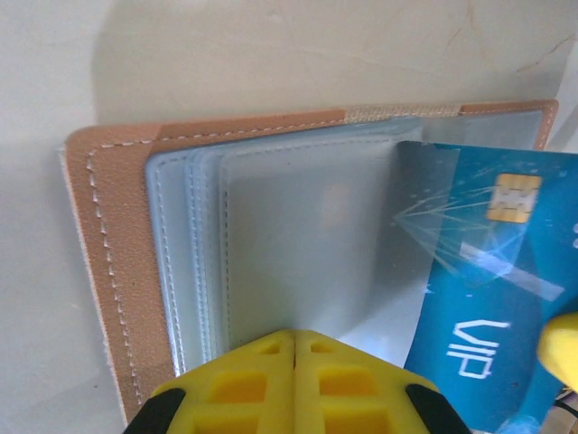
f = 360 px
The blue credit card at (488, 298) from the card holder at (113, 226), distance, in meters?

0.091

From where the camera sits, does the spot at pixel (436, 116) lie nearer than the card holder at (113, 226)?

Nope

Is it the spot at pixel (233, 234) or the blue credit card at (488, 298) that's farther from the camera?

blue credit card at (488, 298)

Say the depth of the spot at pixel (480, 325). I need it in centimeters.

9.6

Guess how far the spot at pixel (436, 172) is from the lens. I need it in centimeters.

8.6

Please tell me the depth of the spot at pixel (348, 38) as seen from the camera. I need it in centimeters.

8.0

